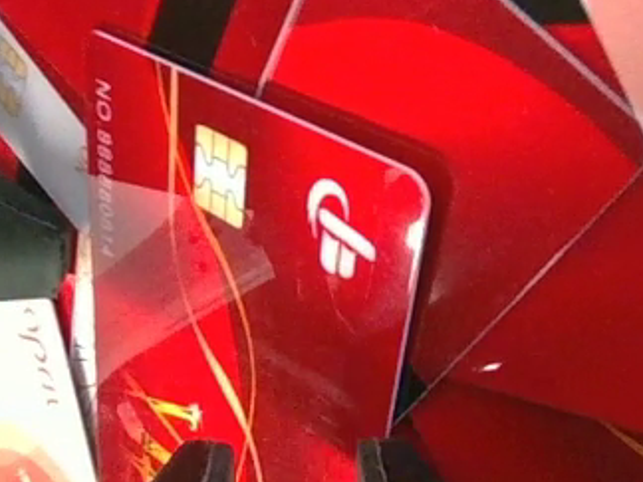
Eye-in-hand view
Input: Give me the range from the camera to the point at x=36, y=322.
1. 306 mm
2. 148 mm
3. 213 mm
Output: 2. 148 mm
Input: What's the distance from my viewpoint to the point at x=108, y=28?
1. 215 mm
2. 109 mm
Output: 2. 109 mm
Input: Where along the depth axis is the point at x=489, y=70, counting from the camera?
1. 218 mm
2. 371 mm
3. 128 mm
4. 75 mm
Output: 4. 75 mm
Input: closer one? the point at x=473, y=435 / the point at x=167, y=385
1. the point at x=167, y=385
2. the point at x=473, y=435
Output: 2. the point at x=473, y=435
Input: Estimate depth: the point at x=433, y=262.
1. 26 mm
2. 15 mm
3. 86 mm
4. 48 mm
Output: 3. 86 mm
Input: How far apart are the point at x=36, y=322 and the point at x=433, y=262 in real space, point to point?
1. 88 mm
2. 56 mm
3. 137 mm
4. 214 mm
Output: 1. 88 mm
